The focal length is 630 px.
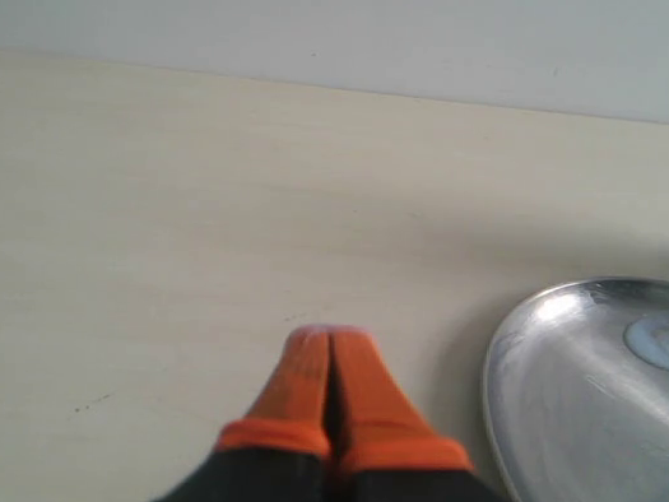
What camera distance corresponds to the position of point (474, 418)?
33.8 cm

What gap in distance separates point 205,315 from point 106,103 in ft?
0.974

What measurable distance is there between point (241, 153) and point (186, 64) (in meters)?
0.183

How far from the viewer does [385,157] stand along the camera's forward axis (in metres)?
0.554

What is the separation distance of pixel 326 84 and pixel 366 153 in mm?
143

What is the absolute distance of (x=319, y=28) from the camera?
62.1 centimetres

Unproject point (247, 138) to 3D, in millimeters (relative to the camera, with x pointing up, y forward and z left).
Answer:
(101, 554, 77)

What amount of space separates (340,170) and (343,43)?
17.5 centimetres

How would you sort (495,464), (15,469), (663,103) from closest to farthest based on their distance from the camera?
(15,469) < (495,464) < (663,103)

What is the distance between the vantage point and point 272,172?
20.14 inches

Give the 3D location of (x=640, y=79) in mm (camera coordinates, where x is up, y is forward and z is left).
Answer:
(176, 641, -313)

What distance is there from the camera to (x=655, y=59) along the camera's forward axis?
0.626 metres

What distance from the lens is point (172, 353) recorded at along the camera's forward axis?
1.150ft

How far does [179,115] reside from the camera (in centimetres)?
57.4

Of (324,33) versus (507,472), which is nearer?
(507,472)

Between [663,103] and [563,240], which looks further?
[663,103]

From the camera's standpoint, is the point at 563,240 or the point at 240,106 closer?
the point at 563,240

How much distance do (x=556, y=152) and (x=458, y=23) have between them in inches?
6.24

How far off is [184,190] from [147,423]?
8.28 inches

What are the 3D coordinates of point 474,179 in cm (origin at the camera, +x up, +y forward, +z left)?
(6.2, 54.1, -12.1)

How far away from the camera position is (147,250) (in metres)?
0.417

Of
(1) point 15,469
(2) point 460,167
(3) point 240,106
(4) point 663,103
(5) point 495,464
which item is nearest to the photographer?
(1) point 15,469

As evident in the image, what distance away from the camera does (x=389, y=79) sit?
65.3 centimetres
